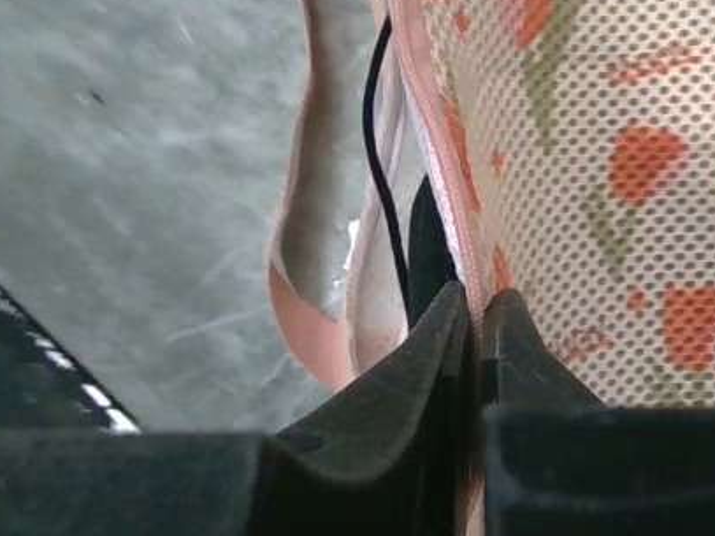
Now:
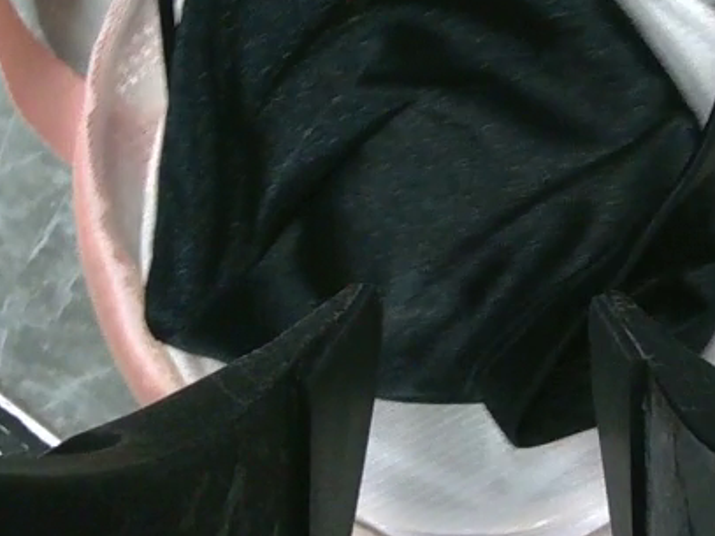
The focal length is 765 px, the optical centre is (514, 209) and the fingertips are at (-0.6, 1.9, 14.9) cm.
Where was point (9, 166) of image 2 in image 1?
[255, 310]
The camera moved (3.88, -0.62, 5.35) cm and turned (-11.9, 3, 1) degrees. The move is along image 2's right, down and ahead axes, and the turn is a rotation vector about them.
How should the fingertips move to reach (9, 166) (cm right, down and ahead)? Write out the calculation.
Match in image 1: (255, 310)
Lens distortion: small
Without the rotation = (255, 310) rotated by (11.9, -3, -1) degrees = (212, 156)
Disparity in x = 212 - 9 = 203 px
Pixels from centre = 212 - 514 = -302 px
Depth = (focal length · move right - pixels from centre · move ahead) / disparity = (765 · 3.88 - (-302) · 5.35) / 203 = (2968.2 - (-1615.7)) / 203 = 4583.9 / 203 = 22.6 cm
Right of the camera ≈ -15.1 cm
Down from the camera ≈ -1.3 cm
Offset = (right, down, depth) - fingertips = (-15.1, -1.3, 22.6) - (-0.6, 1.9, 14.9) = (-14.5, -3.2, 7.7) cm
Is that point where the fingertips would close? no
